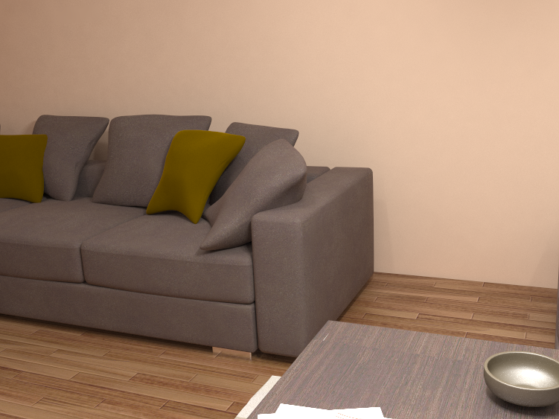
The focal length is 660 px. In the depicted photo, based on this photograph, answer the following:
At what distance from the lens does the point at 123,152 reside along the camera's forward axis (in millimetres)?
4211

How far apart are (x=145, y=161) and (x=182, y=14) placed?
1143 mm

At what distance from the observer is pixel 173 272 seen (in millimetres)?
3300

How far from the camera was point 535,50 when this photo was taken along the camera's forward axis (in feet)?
12.3

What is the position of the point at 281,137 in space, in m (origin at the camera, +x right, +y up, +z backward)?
(0.01, 0.41, -3.73)

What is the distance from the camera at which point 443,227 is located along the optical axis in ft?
13.8

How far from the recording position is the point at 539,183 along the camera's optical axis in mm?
3917

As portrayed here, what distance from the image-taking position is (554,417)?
5.59 ft

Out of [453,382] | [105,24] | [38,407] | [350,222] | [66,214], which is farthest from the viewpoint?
[105,24]

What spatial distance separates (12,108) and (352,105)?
2875 millimetres

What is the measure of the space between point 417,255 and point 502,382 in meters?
2.61

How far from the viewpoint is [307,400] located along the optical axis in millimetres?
1835

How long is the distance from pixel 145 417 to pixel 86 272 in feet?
3.35

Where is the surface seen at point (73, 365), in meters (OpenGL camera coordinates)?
(-1.05, -0.79, -3.32)

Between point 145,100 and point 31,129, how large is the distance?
45.2 inches

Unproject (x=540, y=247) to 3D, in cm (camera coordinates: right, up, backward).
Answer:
(157, -23, -400)

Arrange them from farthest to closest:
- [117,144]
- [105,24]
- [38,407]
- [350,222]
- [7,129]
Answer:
[7,129] > [105,24] > [117,144] > [350,222] > [38,407]

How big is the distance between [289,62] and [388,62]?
2.14ft

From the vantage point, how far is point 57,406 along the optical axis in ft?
9.63

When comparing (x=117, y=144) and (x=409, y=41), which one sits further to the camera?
(x=117, y=144)

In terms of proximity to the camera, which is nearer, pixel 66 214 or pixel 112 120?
pixel 66 214

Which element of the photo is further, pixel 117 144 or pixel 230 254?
pixel 117 144

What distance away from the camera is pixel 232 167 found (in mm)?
3871
